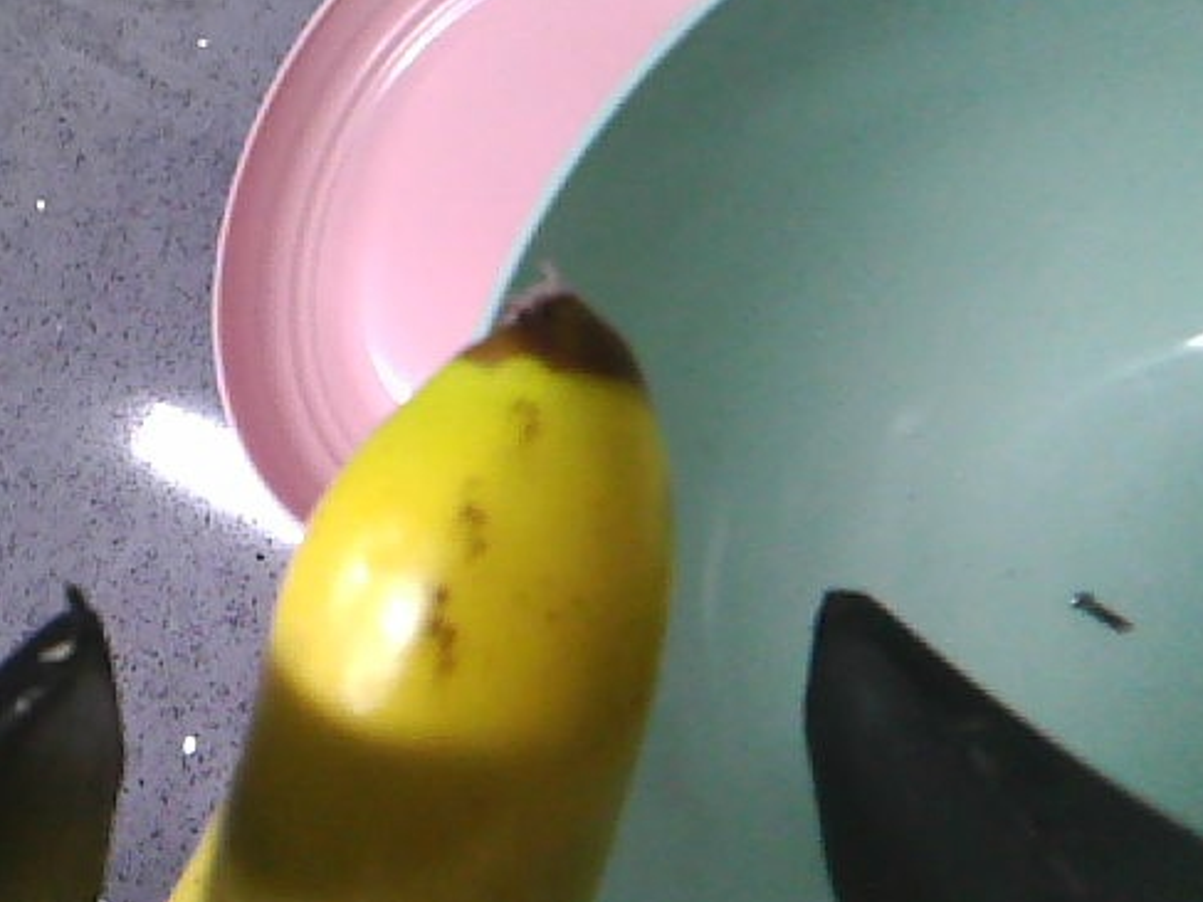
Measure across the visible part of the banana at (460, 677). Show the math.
Physical size: about 3.3 cm
Endpoints: (277, 606), (636, 746)
Size in pixels = sqrt((636 - 277)^2 + (746 - 606)^2) = 385 px
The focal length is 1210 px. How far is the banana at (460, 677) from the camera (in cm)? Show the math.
Distance from the camera = focal length * physical size / size in pixels = 1210 * 3.3 / 385 = 10.4 cm
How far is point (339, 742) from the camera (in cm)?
9.7
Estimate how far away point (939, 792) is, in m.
0.083
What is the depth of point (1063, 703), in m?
0.209
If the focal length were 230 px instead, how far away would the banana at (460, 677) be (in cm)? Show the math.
Distance from the camera = focal length * physical size / size in pixels = 230 * 3.3 / 385 = 2.0 cm
